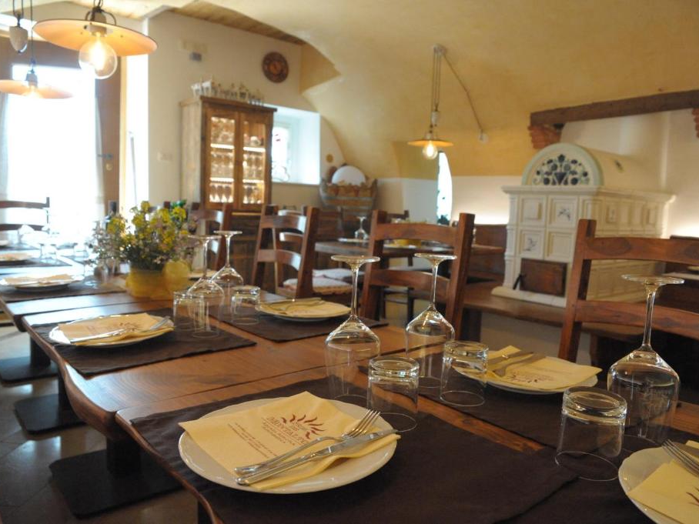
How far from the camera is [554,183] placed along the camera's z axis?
3.33m

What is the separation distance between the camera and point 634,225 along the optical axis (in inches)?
138

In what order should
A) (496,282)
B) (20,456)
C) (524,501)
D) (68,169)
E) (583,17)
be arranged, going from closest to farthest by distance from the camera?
(524,501), (20,456), (583,17), (496,282), (68,169)

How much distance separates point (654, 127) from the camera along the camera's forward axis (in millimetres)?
4316

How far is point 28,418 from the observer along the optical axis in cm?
249

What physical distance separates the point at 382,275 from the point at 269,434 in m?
1.16

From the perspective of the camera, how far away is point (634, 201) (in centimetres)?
346

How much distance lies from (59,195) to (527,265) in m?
4.74

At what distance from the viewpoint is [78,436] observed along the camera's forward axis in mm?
2370

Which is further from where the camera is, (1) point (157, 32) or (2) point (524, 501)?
(1) point (157, 32)

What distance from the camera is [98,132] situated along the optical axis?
5718 millimetres

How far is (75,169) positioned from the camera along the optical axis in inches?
220

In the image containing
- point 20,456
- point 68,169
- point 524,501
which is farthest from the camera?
point 68,169

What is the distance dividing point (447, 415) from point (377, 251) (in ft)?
3.54

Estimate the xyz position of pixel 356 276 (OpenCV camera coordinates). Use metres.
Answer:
(0.01, 0.03, 1.14)

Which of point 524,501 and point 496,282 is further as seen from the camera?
point 496,282

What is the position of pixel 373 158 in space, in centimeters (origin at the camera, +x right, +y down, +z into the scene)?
(32, -135, 688)

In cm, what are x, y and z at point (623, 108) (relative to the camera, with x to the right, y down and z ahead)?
(224, -125, 431)

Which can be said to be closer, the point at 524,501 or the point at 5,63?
the point at 524,501

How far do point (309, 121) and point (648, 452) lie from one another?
6.72 meters

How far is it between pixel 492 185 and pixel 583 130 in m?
1.23

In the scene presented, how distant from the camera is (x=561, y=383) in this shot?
945 millimetres

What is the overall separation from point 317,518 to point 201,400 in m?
0.39
